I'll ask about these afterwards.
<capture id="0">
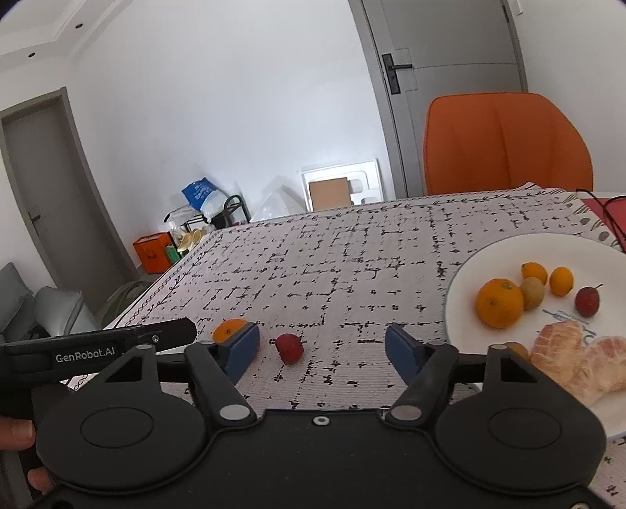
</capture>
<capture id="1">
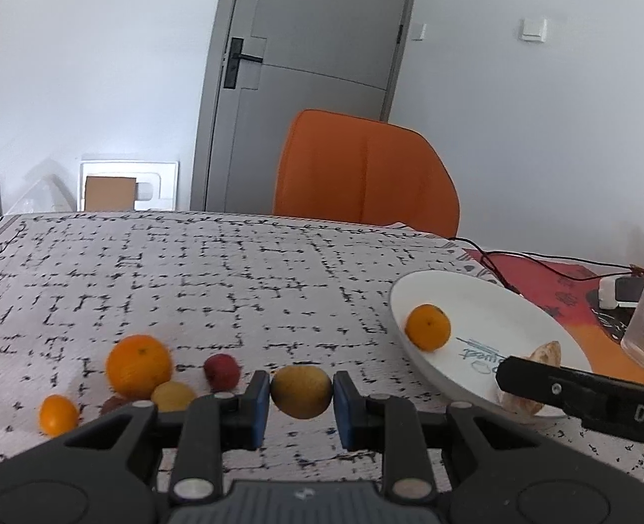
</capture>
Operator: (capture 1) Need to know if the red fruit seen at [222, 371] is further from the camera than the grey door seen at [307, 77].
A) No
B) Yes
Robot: A) No
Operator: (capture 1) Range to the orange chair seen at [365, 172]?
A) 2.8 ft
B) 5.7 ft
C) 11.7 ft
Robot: A) 2.8 ft
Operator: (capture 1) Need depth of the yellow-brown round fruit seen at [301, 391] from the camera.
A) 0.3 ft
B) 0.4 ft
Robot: B) 0.4 ft
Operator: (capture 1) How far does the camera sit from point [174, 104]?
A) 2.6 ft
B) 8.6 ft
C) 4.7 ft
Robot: C) 4.7 ft
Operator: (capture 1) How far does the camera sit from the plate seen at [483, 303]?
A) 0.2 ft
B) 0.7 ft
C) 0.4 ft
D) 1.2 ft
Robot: D) 1.2 ft
